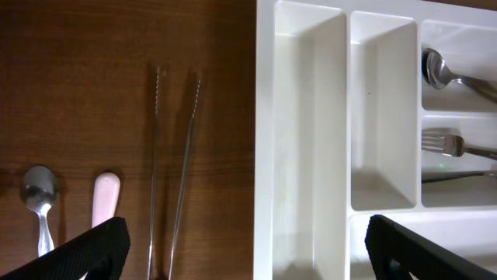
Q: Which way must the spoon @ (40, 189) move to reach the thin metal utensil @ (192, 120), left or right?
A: right
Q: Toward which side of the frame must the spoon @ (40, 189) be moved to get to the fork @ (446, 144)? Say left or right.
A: right
